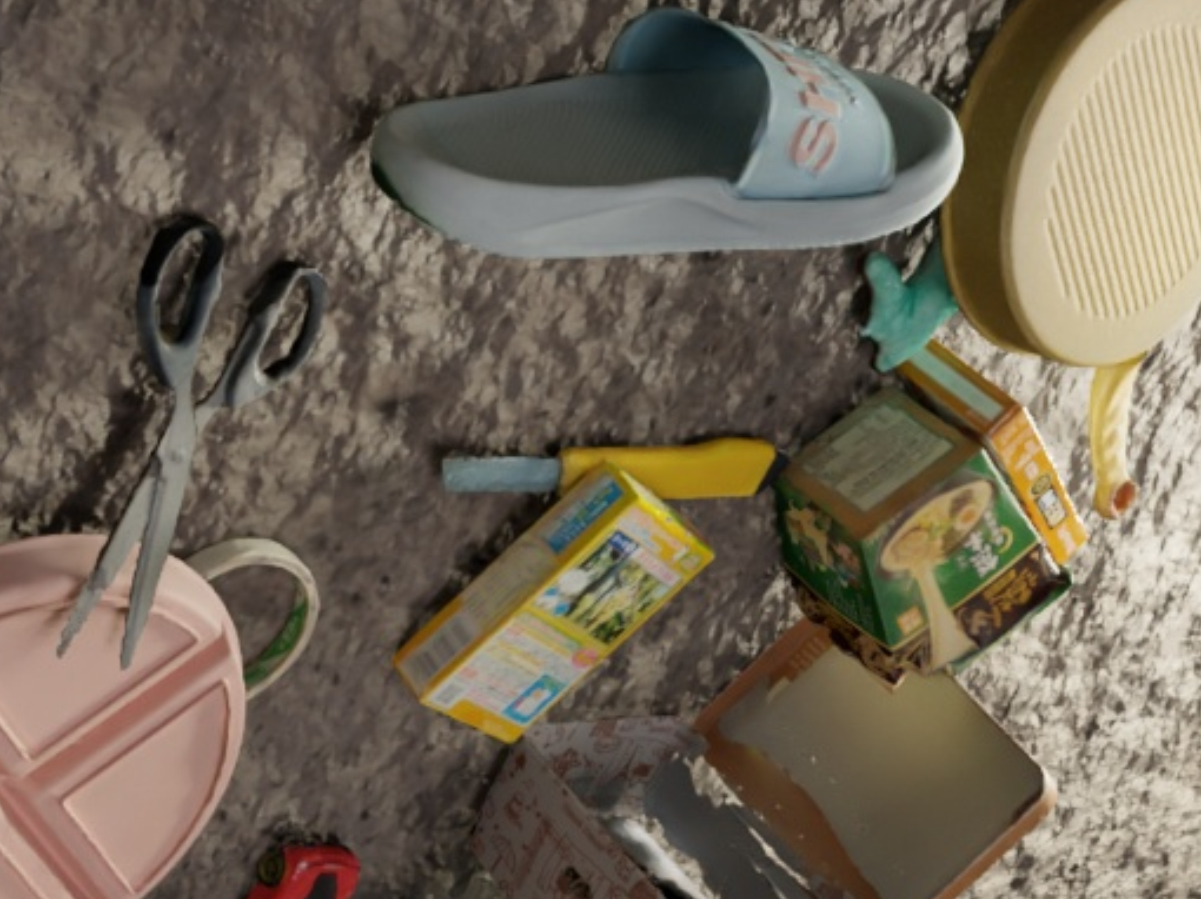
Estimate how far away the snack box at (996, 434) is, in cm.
112.5
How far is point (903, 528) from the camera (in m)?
1.043
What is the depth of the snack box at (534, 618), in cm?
101.1
